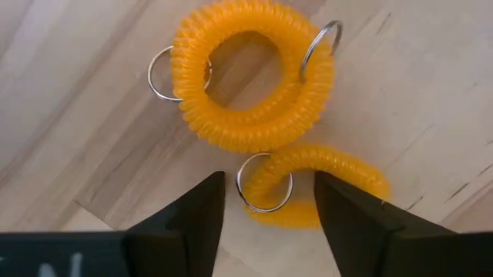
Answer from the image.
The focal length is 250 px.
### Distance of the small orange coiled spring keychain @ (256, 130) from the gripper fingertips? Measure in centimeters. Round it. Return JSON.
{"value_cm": 3}

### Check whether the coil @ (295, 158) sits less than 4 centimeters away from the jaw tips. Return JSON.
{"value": true}

